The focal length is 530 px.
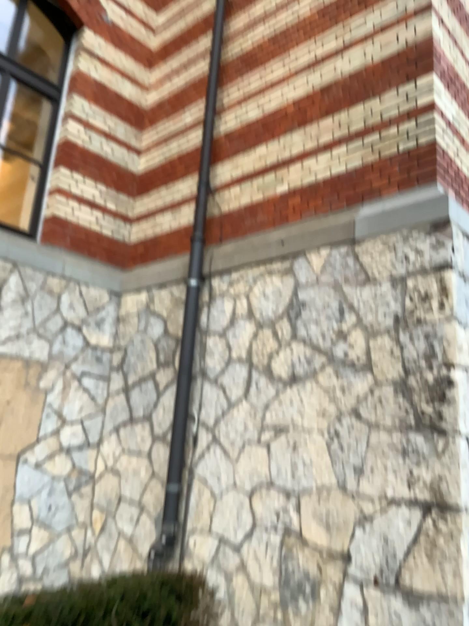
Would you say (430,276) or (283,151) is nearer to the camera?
(430,276)

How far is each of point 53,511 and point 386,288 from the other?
3.27 metres

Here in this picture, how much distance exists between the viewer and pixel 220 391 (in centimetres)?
396

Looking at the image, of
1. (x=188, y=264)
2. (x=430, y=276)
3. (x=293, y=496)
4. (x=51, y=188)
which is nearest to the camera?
(x=430, y=276)

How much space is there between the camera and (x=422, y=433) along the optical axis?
9.31 feet

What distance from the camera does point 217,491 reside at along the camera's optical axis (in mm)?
3717

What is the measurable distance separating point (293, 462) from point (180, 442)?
1077mm

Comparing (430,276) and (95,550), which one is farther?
(95,550)

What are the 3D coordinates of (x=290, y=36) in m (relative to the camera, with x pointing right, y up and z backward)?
(0.48, 2.28, -4.45)

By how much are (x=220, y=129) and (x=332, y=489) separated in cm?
325

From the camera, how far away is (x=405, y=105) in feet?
11.7

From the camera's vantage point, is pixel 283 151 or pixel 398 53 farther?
pixel 283 151

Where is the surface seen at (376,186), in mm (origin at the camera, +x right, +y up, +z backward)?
(963, 812, -3545)

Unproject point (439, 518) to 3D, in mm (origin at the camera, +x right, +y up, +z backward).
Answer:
(1051, -1080, -2678)

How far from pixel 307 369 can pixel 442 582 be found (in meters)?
1.40

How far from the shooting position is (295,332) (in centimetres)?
361

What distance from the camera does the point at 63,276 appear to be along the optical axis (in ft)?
15.6

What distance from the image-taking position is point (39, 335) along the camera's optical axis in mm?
4520

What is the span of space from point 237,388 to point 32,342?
73.3 inches

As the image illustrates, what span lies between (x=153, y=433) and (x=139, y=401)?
362 mm

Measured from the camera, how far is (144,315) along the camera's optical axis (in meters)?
4.88

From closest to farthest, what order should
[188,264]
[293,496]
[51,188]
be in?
[293,496] < [188,264] < [51,188]

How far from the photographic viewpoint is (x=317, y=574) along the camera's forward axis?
3.05 meters
